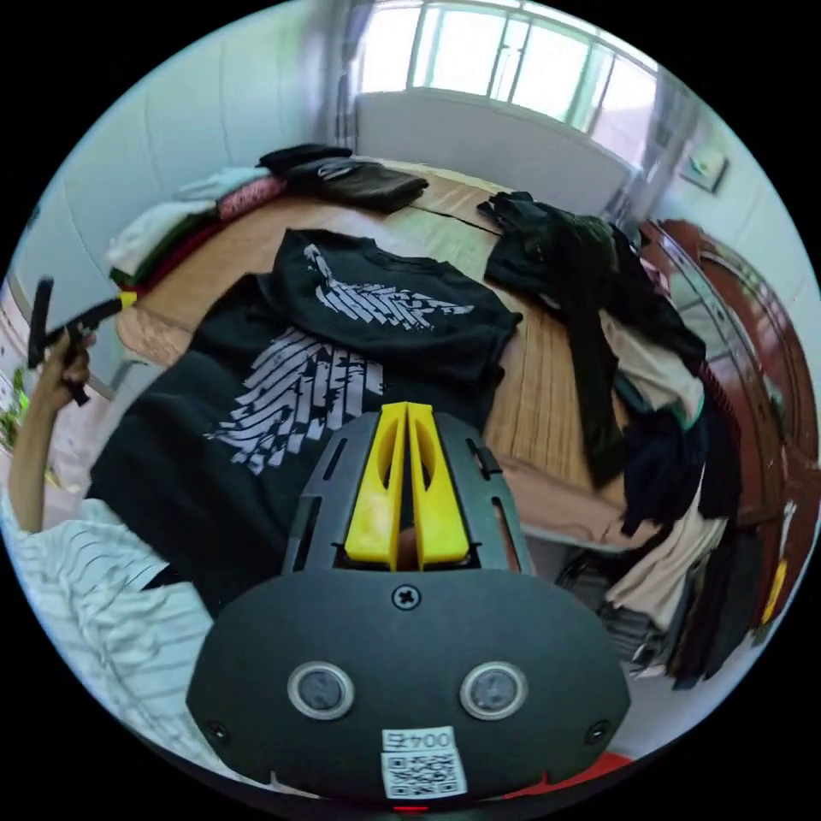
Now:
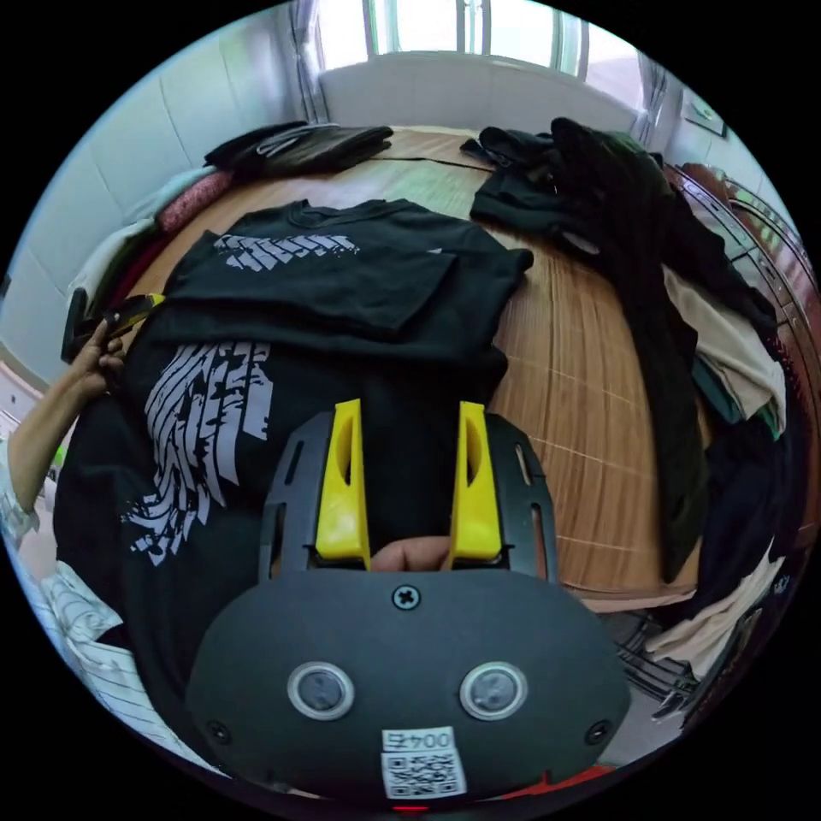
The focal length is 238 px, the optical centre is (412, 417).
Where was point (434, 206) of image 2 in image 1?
[461, 265]
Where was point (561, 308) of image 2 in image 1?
[531, 341]
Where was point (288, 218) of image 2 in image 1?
[364, 253]
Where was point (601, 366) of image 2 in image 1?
[551, 373]
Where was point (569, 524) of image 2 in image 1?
[534, 442]
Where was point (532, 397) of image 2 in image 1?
[514, 383]
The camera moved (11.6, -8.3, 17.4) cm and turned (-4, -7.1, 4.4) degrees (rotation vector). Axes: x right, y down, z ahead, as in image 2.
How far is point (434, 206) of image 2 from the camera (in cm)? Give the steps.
Same point in image 1: (461, 265)
Lens distortion: too large to triangulate
Depth by eye: about 29.5 cm
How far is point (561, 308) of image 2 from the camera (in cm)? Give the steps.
Same point in image 1: (531, 341)
Lens distortion: too large to triangulate
Depth by eye: about 22.1 cm
